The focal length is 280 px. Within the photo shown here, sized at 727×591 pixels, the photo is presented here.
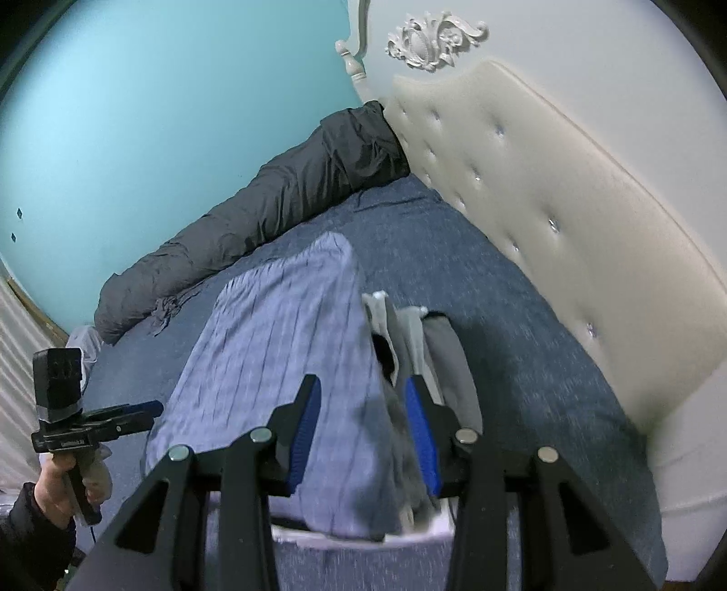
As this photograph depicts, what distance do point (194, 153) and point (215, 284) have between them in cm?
61.8

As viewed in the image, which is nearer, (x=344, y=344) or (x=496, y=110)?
(x=344, y=344)

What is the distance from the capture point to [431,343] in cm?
34.4

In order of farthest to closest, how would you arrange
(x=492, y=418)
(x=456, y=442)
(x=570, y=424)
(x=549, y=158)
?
(x=492, y=418) → (x=570, y=424) → (x=549, y=158) → (x=456, y=442)

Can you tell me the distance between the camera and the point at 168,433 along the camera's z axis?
186 mm

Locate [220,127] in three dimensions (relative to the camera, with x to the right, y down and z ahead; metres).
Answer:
(-0.602, -0.778, 0.869)

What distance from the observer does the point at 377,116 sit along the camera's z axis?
0.71 metres

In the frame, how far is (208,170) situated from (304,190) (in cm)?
55.8

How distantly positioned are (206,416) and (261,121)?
1.16m

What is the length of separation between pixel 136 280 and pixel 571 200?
1522 millimetres

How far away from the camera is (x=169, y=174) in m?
0.94

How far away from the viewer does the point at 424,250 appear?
559 mm

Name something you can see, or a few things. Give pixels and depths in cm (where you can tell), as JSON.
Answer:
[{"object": "dark grey puffy jacket", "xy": [272, 196], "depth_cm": 87.7}, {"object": "cream tufted headboard", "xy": [545, 217], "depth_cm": 27.3}, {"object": "striped garment", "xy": [272, 344], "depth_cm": 18.1}, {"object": "teal wall", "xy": [136, 113]}]

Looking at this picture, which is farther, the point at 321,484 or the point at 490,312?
the point at 490,312

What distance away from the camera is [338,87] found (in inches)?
33.59

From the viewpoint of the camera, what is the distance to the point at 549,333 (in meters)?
0.32

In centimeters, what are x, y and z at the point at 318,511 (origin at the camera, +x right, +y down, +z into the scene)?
(-2.2, 9.8, 11.3)

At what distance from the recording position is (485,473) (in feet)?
0.20
